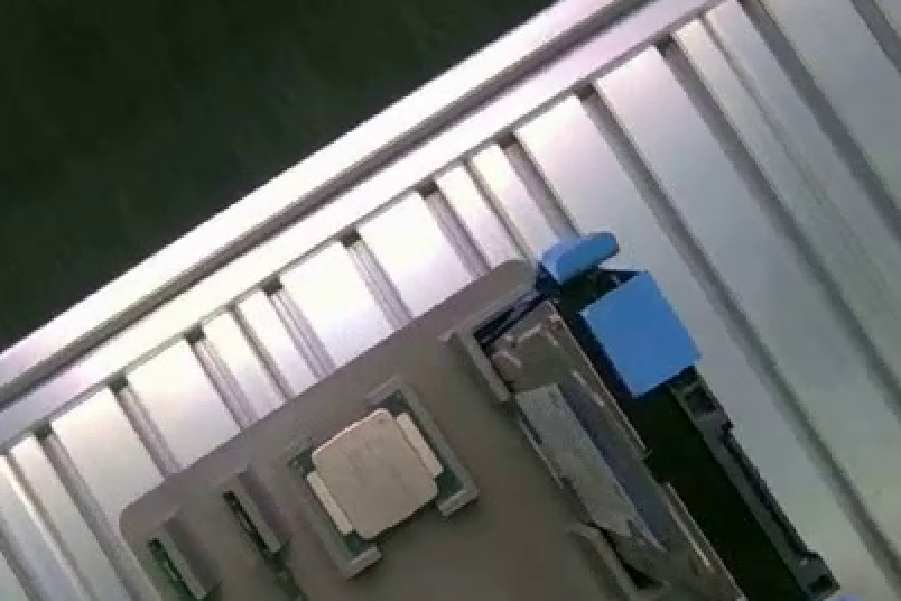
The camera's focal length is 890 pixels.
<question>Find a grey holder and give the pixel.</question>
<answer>(498, 590)</answer>
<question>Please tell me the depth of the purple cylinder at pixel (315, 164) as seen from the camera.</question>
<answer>I can't see the purple cylinder here.</answer>
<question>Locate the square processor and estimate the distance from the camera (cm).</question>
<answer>(375, 476), 35.9 centimeters</answer>
